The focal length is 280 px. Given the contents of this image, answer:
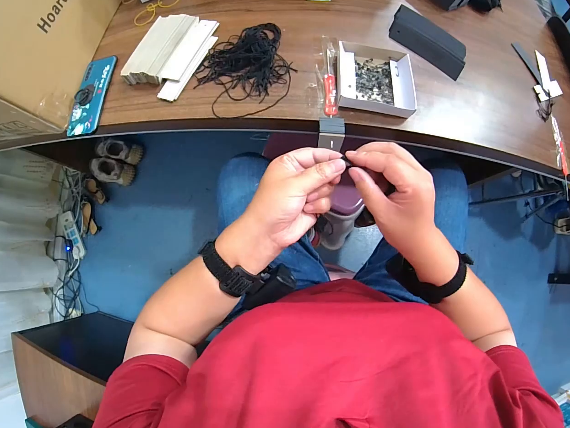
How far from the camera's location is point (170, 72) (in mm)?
366

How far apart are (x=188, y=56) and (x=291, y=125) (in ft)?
0.65

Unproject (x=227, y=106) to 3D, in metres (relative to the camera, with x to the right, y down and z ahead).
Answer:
(-0.077, -0.148, 0.364)

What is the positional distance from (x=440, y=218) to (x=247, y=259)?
1.158 ft

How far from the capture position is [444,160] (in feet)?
1.52

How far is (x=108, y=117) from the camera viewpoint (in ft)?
1.22

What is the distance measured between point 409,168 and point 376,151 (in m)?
0.04

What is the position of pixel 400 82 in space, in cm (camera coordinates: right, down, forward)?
(17.1, -18.7, 35.2)

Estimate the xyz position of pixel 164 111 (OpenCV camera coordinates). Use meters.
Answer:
(-0.172, -0.151, 0.368)

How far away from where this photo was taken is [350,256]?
1078mm

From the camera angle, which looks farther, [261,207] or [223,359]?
[261,207]

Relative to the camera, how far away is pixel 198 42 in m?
0.37

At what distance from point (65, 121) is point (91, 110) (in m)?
0.07

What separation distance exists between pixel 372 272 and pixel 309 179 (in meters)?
0.33

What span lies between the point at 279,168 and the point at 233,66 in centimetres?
19.6

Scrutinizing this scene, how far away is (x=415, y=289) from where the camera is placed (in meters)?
0.32

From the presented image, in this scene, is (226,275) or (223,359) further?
(226,275)

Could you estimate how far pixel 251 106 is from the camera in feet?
1.19

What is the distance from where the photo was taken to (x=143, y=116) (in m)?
0.37

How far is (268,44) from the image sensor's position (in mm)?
360
